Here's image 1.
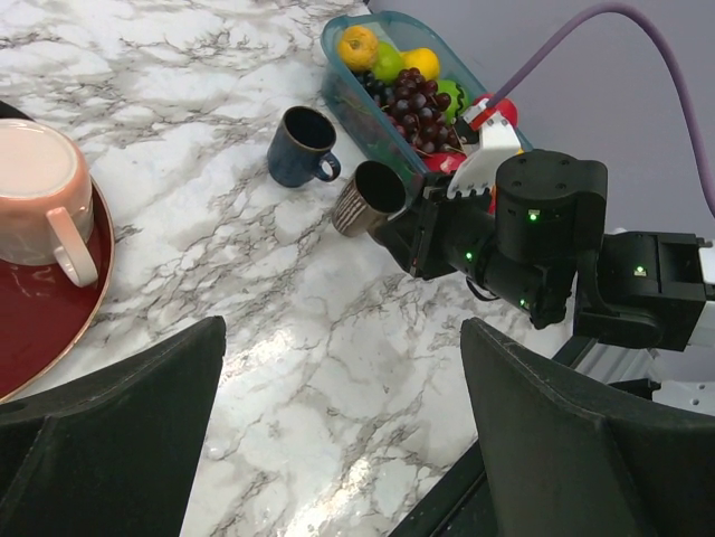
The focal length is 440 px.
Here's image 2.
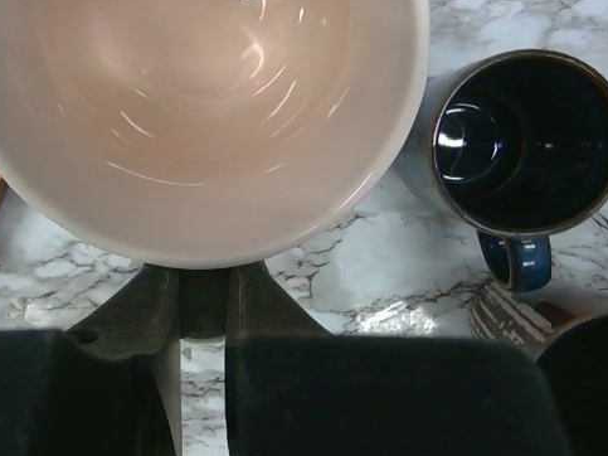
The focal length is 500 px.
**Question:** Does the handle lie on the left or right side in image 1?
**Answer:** left

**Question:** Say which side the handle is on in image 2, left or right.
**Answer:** right

